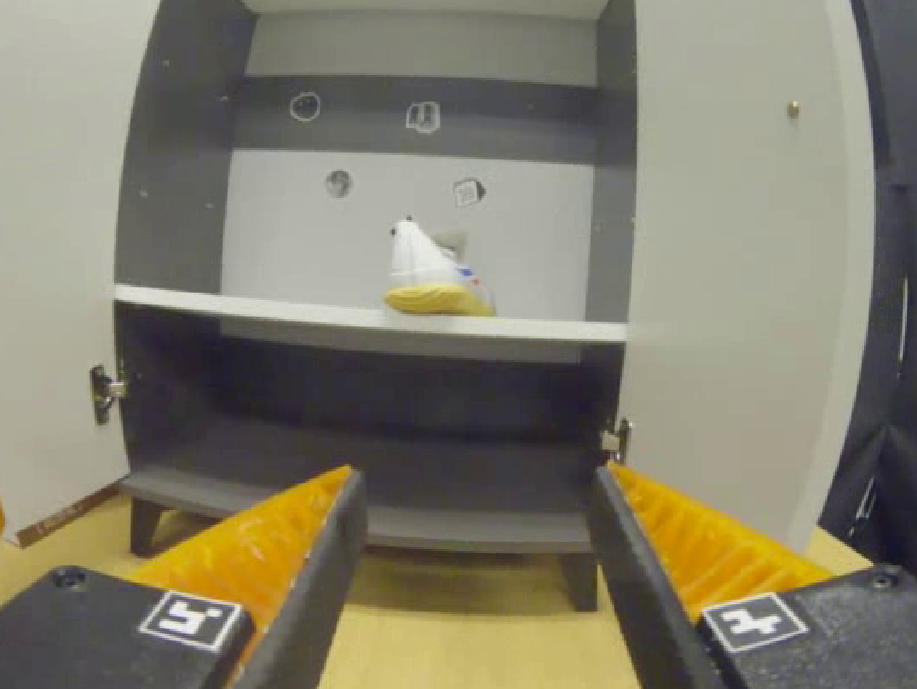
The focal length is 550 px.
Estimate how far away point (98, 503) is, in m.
0.499
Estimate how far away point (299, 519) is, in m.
0.116
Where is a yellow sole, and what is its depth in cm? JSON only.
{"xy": [426, 299], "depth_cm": 40.6}
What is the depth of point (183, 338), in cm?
57.5
